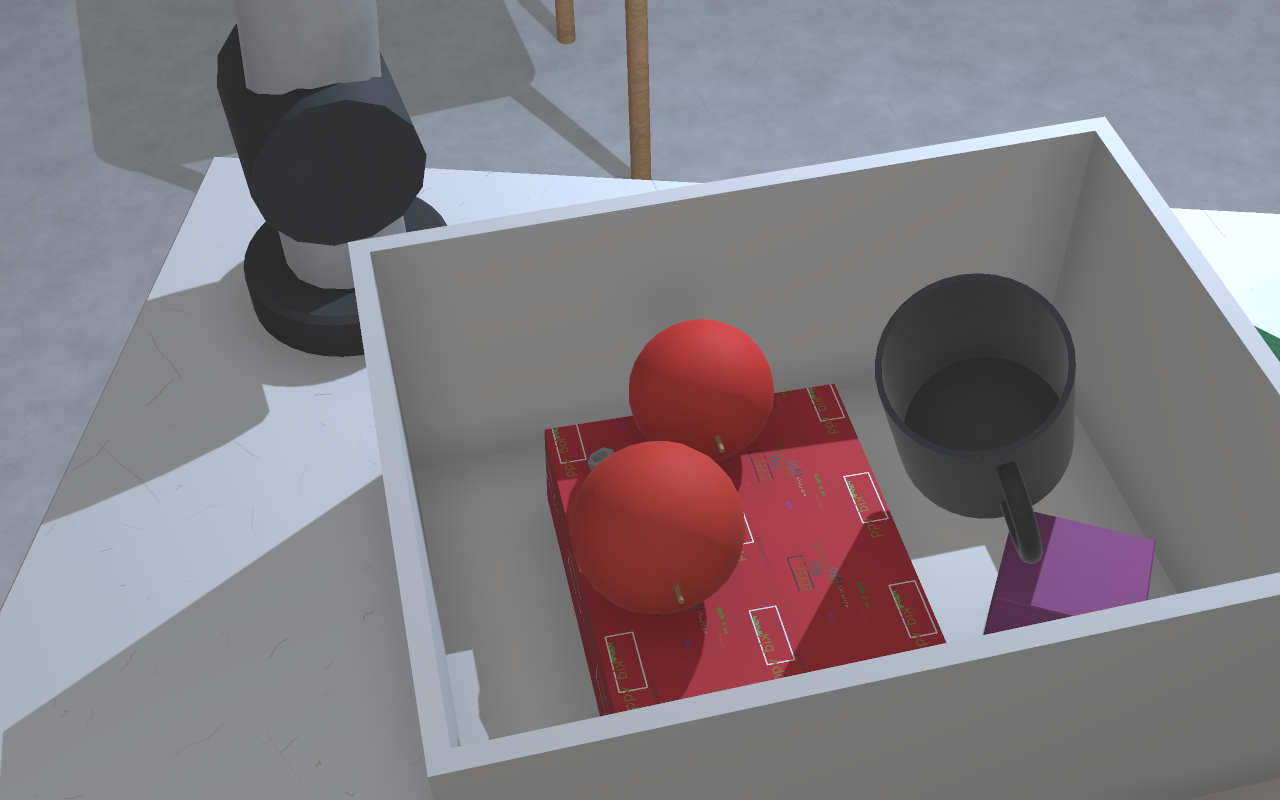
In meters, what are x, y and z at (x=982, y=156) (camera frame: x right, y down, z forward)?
(0.178, -0.127, 0.796)

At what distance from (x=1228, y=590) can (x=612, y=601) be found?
0.264 m

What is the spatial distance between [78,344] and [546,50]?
843mm

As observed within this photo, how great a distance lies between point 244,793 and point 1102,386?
502mm

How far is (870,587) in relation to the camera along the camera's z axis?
2.433 ft

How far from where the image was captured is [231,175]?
1.061 metres

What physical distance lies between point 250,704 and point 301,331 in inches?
9.66

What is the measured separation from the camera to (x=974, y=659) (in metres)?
0.585

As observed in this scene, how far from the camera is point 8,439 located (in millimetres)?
1842

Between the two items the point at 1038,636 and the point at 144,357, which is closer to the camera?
the point at 1038,636

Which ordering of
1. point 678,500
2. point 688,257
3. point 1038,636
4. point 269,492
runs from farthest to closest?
point 269,492, point 688,257, point 678,500, point 1038,636

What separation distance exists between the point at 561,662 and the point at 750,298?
0.220 m

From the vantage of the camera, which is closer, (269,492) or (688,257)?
(688,257)

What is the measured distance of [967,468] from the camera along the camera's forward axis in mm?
661

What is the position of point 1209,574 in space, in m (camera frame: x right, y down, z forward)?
(0.285, 0.087, 0.766)

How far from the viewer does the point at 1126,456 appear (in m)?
0.835

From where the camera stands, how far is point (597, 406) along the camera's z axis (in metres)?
0.869

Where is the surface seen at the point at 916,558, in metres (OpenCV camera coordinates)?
(0.149, 0.085, 0.824)

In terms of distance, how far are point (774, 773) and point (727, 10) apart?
1961 millimetres

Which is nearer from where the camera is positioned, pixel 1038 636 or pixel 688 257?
pixel 1038 636

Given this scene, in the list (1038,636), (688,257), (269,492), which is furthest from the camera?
(269,492)

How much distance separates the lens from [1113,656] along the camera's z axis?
23.95 inches

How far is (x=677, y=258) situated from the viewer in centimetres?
80.0
